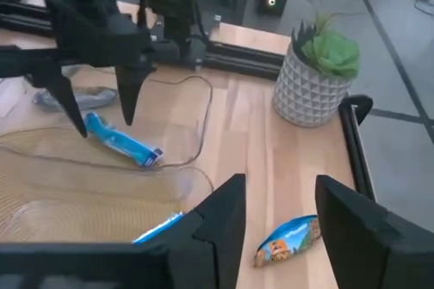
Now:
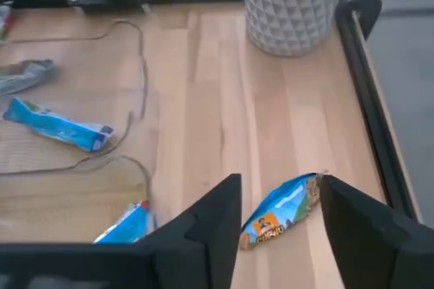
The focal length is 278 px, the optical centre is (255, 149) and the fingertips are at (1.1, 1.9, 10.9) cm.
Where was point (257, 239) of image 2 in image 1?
[270, 257]
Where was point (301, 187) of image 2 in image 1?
[306, 225]
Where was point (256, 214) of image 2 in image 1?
[270, 238]
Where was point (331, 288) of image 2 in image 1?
out of view
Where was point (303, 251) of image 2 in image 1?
[303, 276]
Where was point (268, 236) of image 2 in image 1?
[279, 256]
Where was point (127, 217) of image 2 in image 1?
[166, 224]
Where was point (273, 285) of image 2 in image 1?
out of view
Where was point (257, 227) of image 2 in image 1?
[271, 247]
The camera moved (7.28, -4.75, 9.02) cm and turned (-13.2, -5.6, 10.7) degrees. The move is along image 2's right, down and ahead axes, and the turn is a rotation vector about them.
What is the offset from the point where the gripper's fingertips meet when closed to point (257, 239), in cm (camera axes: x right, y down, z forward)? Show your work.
Match in image 1: (270, 257)
Lens distortion: small
Without the rotation = (270, 257) rotated by (13.2, 5.6, -10.7) degrees = (309, 183)
Parallax in y = 183 - 239 = -56 px
Pixels from centre = 183 - 149 = 34 px
Depth = (focal length * move down - pixels from centre * move ahead) / parallax = (278 * (-4.75) - 34 * 9.02) / (-56) = (-1320.5 - 306.68) / (-56) = -1627.18 / (-56) = 29.1 cm
Right of the camera = (x - centre x) * depth / focal length = (257 - 255) * 29.1 / 278 = 0.2 cm
Down from the camera = (y - centre y) * depth / focal length = (239 - 149) * 29.1 / 278 = 9.4 cm
From the fingertips = (right, down, depth) - fingertips = (0.2, 9.4, 29.1) - (1.1, 1.9, 10.9) = (-0.9, 7.5, 18.2) cm
Between the fingers? no
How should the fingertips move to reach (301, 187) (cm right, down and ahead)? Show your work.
Match in image 1: (306, 225)
Lens distortion: small
Without the rotation = (306, 225) rotated by (13.2, 5.6, -10.7) degrees = (340, 147)
Parallax in y = 147 - 187 = -40 px
Pixels from centre = 147 - 149 = -2 px
Depth = (focal length * move down - pixels from centre * move ahead) / parallax = (278 * (-4.75) - (-2) * 9.02) / (-40) = (-1320.5 - (-18.04)) / (-40) = -1302.46 / (-40) = 32.6 cm
Right of the camera: about 5.4 cm
Down from the camera: about 4.6 cm
From the fingertips = (right, down, depth) - fingertips = (5.4, 4.6, 32.6) - (1.1, 1.9, 10.9) = (4.3, 2.7, 21.7) cm
Between the fingers? no
